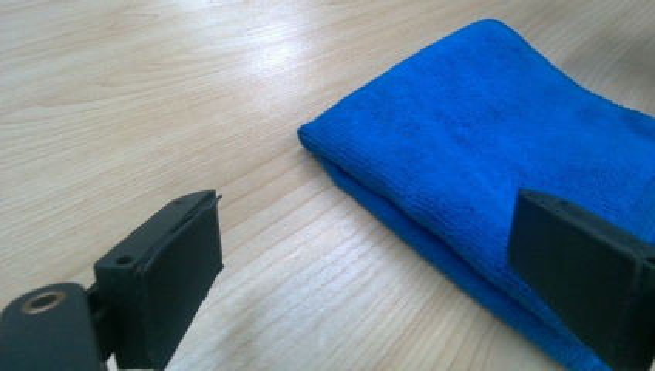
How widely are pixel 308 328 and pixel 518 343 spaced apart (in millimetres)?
82

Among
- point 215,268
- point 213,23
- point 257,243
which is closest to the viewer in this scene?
point 215,268

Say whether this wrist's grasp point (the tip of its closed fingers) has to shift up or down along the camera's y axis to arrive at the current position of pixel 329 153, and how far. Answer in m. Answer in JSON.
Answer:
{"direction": "up", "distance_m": 0.022}

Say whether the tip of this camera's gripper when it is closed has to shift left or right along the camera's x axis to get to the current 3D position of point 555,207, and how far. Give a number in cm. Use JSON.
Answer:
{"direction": "right", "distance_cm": 4.4}

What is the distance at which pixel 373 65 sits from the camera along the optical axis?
220 millimetres

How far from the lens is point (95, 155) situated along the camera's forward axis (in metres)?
0.162

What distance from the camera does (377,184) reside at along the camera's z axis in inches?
5.60

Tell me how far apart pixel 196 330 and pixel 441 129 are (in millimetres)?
139

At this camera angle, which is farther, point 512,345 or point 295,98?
point 295,98

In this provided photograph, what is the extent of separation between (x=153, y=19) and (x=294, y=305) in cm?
21.6

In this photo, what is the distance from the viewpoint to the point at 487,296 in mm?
132

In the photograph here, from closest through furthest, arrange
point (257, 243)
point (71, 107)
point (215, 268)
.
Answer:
1. point (215, 268)
2. point (257, 243)
3. point (71, 107)

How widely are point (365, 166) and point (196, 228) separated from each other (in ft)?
0.275

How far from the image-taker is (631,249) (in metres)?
0.061

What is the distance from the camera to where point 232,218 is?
5.85 inches

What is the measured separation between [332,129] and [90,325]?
12.1 cm

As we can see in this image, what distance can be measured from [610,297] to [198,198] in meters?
0.091

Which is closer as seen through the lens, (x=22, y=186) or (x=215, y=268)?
(x=215, y=268)

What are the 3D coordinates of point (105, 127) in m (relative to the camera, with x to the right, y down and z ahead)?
(-0.114, -0.030, 0.171)

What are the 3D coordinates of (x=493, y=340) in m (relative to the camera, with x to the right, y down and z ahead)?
(0.064, 0.060, 0.129)

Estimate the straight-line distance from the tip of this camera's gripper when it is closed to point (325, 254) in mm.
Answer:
38

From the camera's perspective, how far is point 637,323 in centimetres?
6.0

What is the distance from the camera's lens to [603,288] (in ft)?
0.214

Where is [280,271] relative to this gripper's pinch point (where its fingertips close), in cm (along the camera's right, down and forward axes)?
(-2.9, 2.8, 2.4)

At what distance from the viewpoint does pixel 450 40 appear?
195mm

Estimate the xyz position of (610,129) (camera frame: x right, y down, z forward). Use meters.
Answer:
(0.150, -0.030, 0.176)
